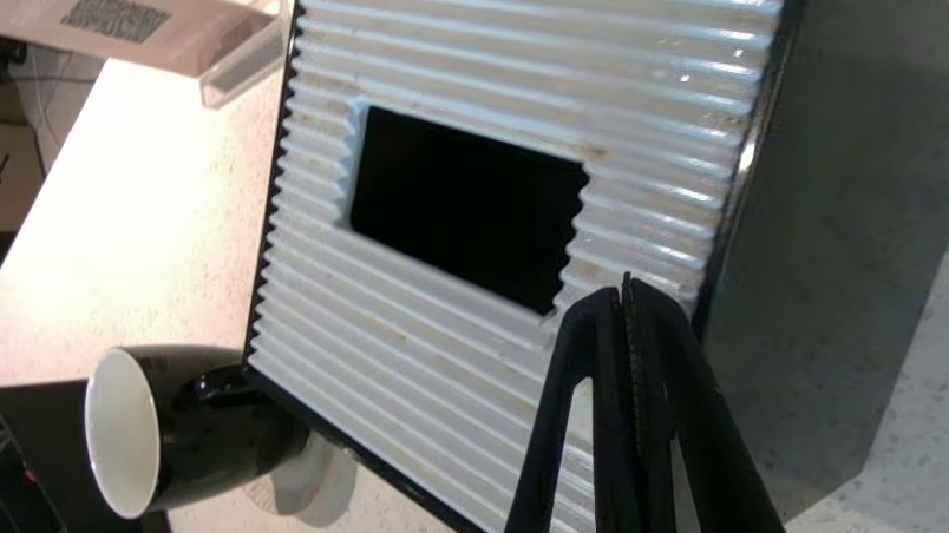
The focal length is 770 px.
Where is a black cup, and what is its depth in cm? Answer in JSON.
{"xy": [187, 432], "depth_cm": 38.3}
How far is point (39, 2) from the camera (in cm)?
39.1
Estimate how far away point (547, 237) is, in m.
0.147
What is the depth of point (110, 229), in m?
0.609
